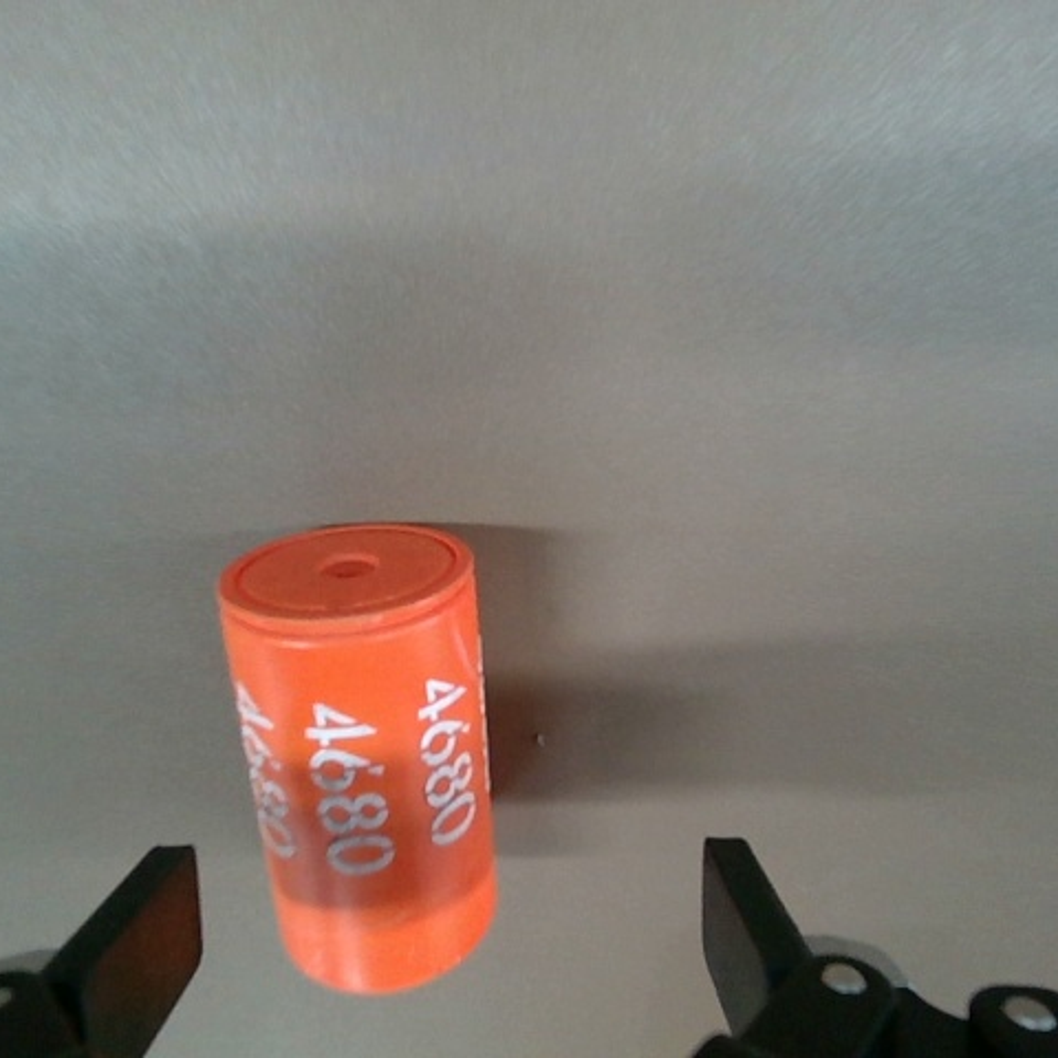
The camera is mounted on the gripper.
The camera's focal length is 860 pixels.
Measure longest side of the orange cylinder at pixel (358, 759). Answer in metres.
Approximately 0.090 m.
